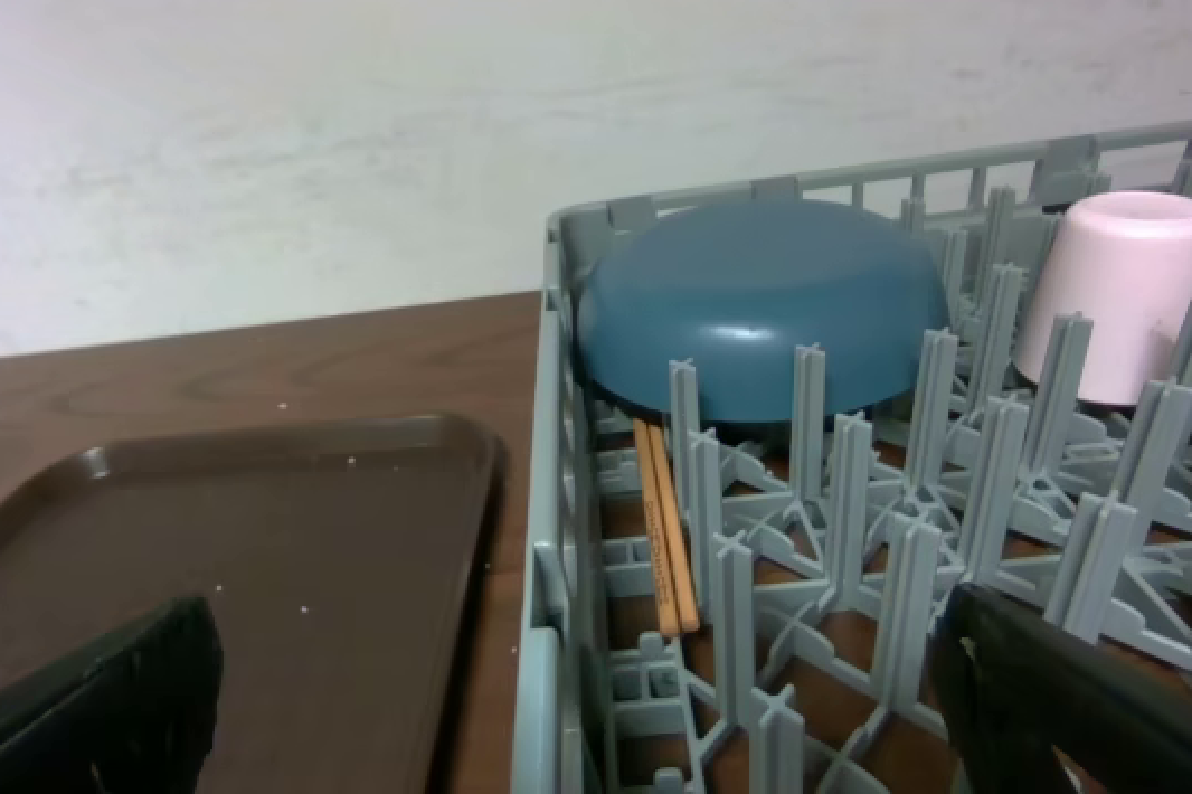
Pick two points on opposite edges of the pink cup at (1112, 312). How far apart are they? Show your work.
True size ≈ 10.0 cm
Endpoints: (1080, 399), (1158, 194)
Size in the image = √((1158 − 1080)² + (399 − 194)²) = 219 px
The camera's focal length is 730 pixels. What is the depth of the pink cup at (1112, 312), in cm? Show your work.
Distance from the camera = focal length × true size ÷ size in the image = 730 × 10.0 ÷ 219 = 33.3 cm
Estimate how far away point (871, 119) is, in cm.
54.6
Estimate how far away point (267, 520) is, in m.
0.393
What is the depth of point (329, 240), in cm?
60.2
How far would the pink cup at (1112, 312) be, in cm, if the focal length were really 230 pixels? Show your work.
Distance from the camera = focal length × true size ÷ size in the image = 230 × 10.0 ÷ 219 = 10.5 cm
